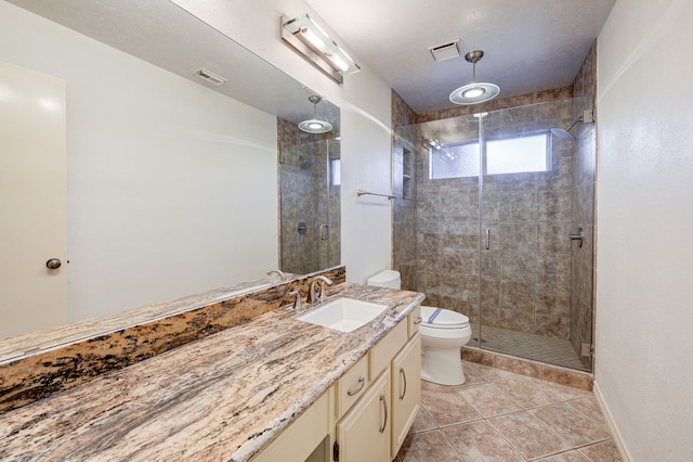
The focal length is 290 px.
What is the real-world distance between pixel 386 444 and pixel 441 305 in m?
2.27

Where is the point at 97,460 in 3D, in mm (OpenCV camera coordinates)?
(-473, 436, 547)

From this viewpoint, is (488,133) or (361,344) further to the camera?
(488,133)

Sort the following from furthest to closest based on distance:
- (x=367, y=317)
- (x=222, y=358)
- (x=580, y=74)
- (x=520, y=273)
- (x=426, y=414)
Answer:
(x=520, y=273)
(x=580, y=74)
(x=426, y=414)
(x=367, y=317)
(x=222, y=358)

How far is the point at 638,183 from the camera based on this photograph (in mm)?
1383

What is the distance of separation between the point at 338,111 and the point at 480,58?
1.29 meters

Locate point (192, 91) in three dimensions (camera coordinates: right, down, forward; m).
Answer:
(-0.58, -0.53, 1.09)

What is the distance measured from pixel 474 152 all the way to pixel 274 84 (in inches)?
92.3

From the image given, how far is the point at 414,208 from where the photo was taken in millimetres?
3412

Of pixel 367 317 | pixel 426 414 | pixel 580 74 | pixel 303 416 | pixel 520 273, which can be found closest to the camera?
pixel 303 416

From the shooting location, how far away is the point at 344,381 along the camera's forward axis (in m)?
0.93

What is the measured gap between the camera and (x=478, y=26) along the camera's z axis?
6.39 feet

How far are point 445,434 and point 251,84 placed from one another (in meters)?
2.20

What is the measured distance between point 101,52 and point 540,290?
3.57m

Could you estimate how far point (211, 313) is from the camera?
1.15 meters

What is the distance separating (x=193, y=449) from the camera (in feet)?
1.86

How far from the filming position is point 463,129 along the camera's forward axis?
10.0ft

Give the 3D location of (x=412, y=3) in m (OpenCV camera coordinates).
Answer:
(0.39, -1.37, 1.73)

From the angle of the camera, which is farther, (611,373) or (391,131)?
(391,131)

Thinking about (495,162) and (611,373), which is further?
(495,162)

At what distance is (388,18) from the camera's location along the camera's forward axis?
1869mm

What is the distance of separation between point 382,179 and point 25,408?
8.15 feet

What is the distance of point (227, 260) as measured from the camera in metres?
1.26
